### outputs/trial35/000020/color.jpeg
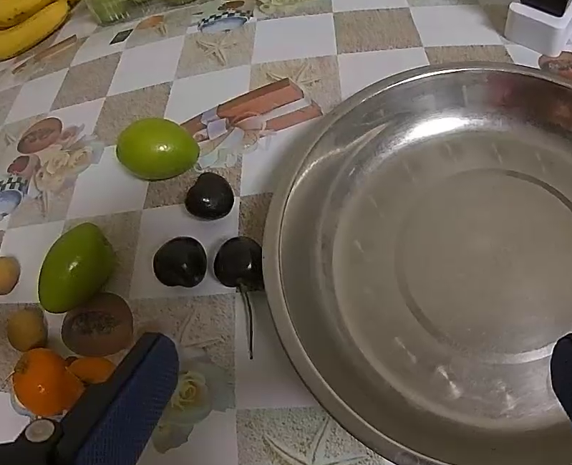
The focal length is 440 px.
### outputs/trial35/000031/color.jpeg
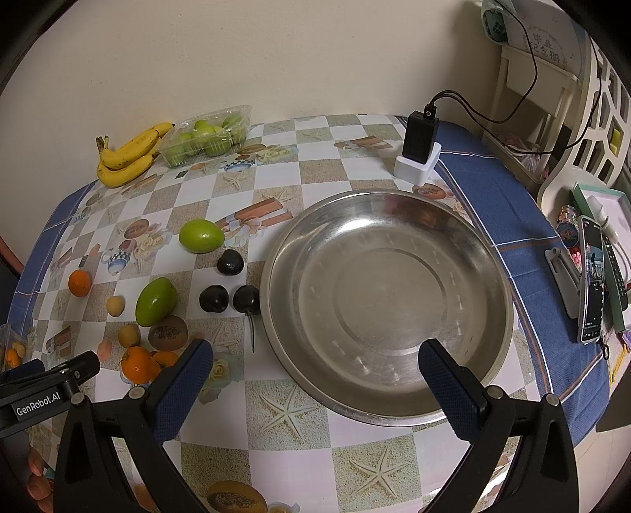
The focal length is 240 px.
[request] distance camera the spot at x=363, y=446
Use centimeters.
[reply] 14.9
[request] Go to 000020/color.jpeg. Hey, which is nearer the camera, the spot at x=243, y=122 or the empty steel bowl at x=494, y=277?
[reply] empty steel bowl at x=494, y=277
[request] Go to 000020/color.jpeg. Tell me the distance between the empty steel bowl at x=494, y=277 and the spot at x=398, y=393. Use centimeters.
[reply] 7.6
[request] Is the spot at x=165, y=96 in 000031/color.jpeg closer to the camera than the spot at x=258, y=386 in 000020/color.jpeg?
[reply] nope
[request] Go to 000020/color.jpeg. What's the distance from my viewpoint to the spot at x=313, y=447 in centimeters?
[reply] 18.1
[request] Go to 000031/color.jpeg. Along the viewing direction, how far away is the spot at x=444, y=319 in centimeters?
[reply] 20.2
